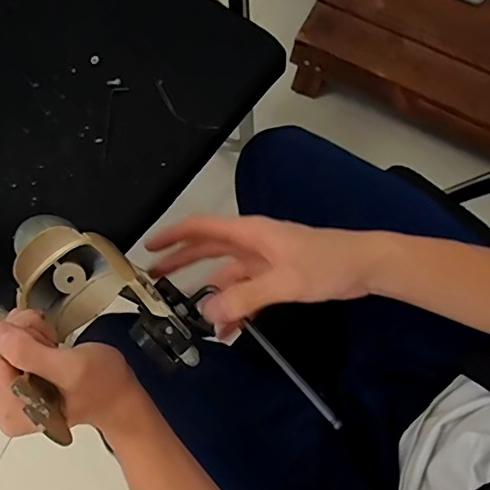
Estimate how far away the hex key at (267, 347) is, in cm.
32.2
